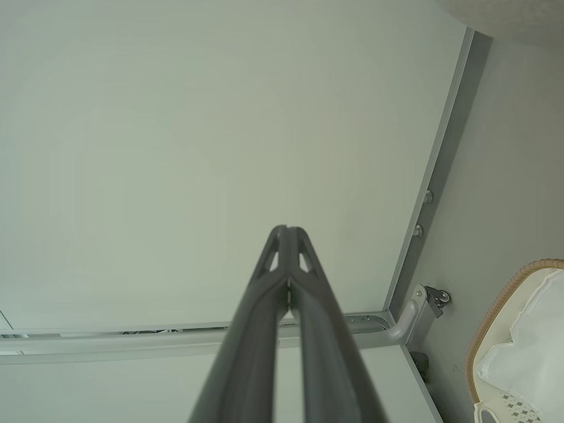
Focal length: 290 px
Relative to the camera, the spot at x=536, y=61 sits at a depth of 48.4 cm.
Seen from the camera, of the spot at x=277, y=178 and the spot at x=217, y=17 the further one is the spot at x=277, y=178.
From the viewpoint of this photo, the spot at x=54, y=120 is 55.1 cm away.
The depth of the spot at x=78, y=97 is 53.8 cm.
